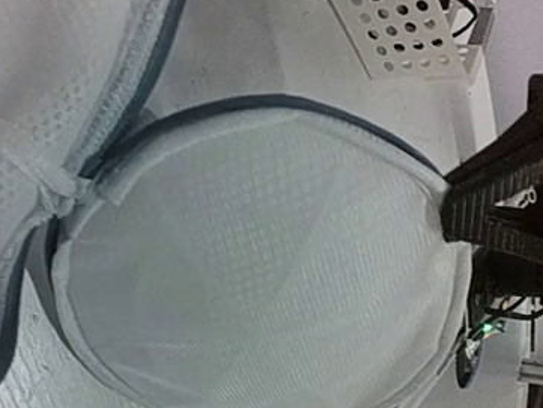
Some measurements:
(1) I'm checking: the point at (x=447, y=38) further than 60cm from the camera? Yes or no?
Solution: No
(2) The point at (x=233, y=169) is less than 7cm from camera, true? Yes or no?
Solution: No
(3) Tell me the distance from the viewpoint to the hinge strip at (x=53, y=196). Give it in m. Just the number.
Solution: 0.141
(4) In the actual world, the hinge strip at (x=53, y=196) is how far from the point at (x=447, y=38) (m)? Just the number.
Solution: 0.295
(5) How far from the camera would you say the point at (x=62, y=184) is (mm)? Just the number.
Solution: 141
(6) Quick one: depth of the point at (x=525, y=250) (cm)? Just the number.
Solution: 17.4
